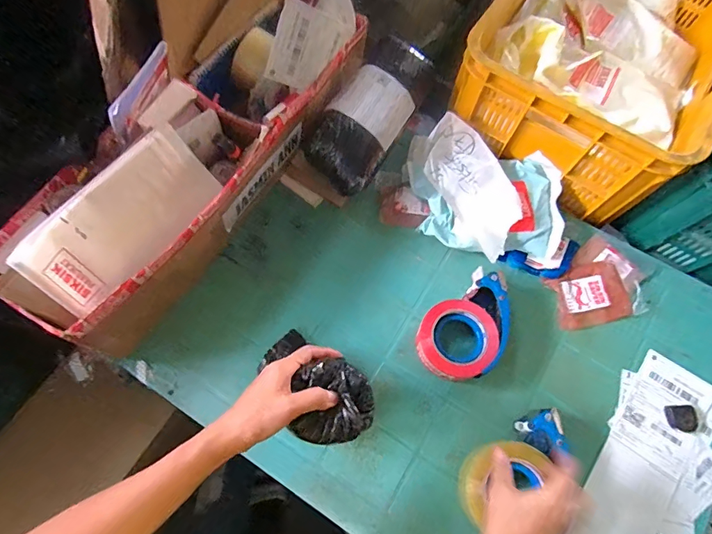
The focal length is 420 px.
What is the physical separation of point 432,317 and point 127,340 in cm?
42.9

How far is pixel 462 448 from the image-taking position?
58.5 cm

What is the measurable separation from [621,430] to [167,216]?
0.688 metres

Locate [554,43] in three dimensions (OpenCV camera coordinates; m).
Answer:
(0.302, -0.340, 0.637)

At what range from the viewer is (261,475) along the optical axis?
3.633 ft

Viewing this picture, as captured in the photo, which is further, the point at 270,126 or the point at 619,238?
the point at 619,238

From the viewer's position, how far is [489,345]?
1.947ft

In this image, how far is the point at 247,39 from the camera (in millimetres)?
624

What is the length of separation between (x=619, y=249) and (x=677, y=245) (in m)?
0.086

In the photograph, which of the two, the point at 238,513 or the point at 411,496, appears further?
the point at 238,513

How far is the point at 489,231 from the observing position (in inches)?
26.16

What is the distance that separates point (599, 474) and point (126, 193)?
0.717m

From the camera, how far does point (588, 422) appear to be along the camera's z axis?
0.605 m

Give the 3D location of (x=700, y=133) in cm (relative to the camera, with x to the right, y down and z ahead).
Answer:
(47.0, -18.2, 57.3)

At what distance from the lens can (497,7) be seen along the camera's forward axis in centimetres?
64.2

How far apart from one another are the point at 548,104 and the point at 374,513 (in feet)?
1.991

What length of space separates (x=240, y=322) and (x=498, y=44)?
1.981 feet

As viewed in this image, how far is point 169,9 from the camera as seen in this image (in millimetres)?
514

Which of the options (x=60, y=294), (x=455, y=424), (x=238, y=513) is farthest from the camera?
(x=238, y=513)

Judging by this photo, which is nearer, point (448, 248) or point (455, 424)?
point (455, 424)

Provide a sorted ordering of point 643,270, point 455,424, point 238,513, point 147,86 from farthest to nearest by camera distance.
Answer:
point 238,513 → point 643,270 → point 455,424 → point 147,86

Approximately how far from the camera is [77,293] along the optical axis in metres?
0.482

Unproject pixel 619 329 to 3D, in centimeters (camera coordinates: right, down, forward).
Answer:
(40.7, 9.6, 64.8)
